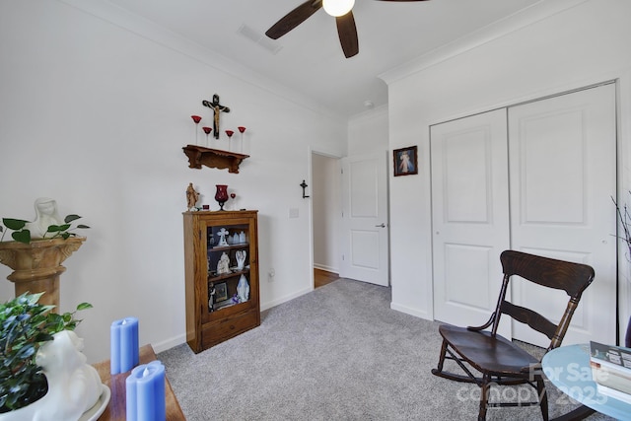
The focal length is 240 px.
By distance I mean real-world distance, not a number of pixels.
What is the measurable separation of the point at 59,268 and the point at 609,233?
142 inches

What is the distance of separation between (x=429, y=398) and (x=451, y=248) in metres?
1.37

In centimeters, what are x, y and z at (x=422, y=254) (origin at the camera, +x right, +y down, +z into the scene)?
(114, 47, 259)

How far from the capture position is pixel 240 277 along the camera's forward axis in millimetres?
2510

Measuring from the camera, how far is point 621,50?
1661 mm

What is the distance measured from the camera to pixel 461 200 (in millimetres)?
2359

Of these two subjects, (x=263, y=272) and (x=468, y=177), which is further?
(x=263, y=272)

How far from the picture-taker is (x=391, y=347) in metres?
2.07

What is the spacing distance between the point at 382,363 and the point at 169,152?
8.15 ft

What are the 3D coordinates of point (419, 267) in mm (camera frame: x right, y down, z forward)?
(1124, 618, 2627)

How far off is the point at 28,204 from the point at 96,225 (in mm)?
356

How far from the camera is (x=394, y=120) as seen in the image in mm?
2797

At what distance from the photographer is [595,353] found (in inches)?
40.4

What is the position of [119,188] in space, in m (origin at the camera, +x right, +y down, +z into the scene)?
(-1.53, -0.17, 1.90)

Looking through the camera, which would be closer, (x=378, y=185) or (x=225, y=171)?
(x=225, y=171)

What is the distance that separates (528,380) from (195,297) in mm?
2238

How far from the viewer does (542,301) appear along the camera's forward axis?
6.51 feet

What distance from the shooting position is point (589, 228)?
179 cm

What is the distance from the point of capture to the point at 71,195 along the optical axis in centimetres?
170

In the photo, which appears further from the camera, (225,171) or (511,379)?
(225,171)

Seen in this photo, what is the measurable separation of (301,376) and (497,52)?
3102 mm

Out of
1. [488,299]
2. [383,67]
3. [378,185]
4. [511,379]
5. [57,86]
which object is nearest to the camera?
[511,379]

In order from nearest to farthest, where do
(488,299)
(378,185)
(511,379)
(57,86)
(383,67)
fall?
1. (511,379)
2. (57,86)
3. (488,299)
4. (383,67)
5. (378,185)
